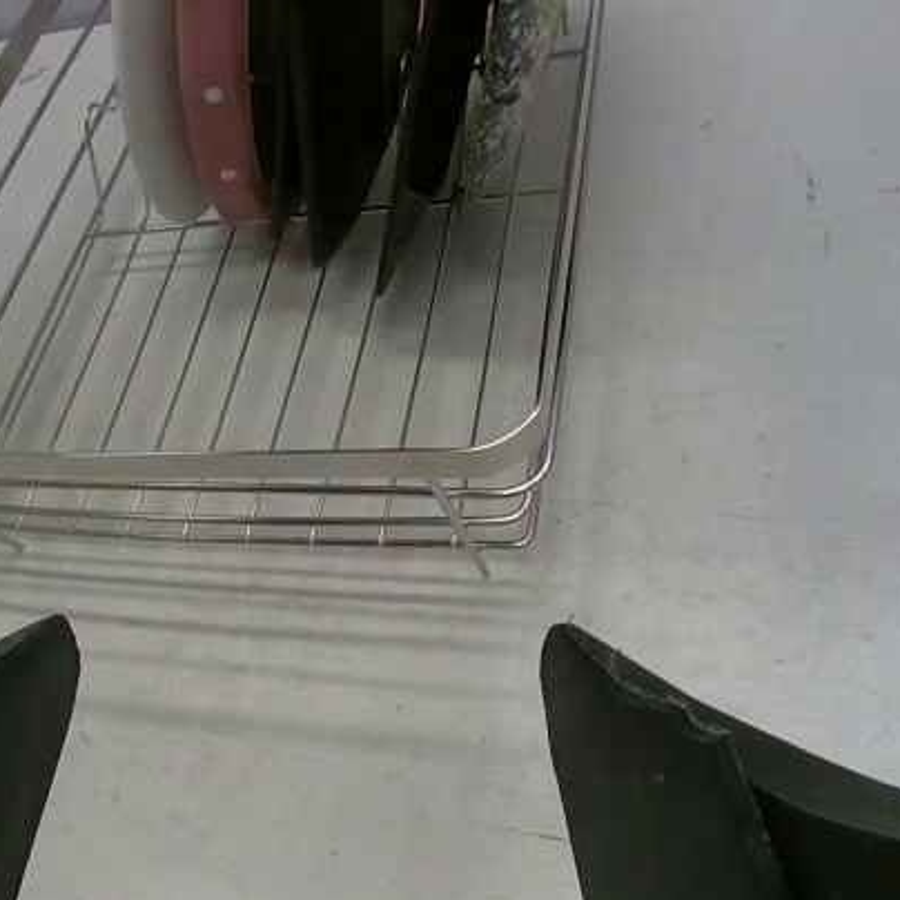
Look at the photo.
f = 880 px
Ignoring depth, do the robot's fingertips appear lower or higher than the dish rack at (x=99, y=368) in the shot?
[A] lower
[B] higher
A

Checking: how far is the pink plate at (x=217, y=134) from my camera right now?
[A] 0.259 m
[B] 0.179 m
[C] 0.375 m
C

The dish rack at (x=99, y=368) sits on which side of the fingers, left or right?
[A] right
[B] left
B

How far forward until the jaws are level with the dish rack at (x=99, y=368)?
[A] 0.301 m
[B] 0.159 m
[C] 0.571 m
A

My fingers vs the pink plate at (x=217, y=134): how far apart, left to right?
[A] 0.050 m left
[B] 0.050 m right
A

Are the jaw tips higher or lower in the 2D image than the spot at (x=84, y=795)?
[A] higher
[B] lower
A

